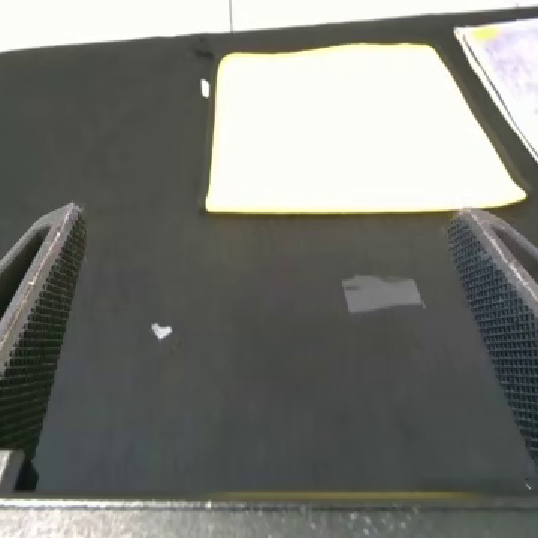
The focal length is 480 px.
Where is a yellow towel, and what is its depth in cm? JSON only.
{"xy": [348, 135], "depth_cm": 51.9}
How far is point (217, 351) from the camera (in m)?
0.37
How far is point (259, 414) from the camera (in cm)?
33.2
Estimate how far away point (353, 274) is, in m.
0.41
